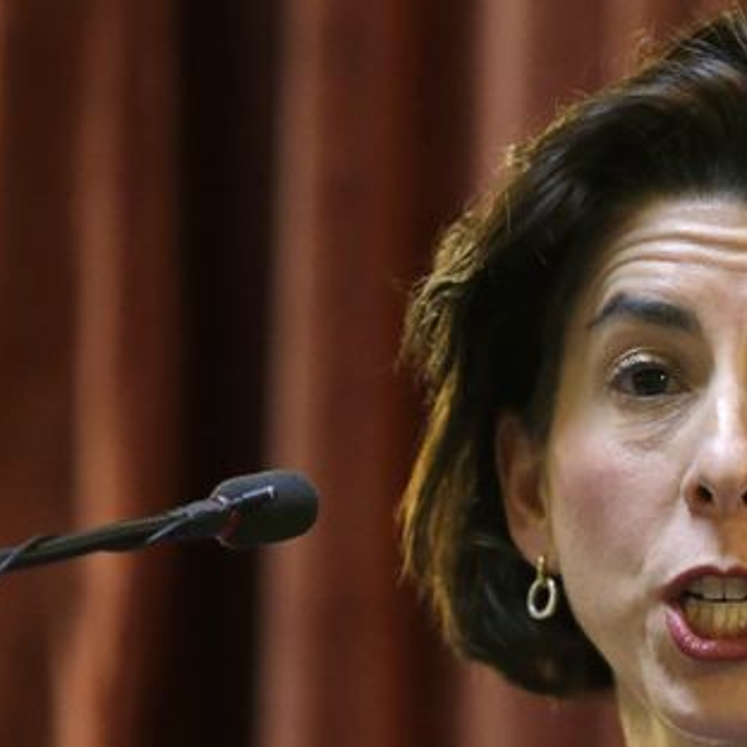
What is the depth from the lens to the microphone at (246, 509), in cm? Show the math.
Edge pixels: (152, 534), (321, 500)
Real size parallel to the image plane ≈ 5.6 cm
Apparent size = sqrt((321 - 152)^2 + (534 - 500)^2) = 172 px
Focal length ≈ 15070 px
Distance from the camera = focal length * real size / apparent size = 15070 * 5.6 / 172 = 490.7 cm
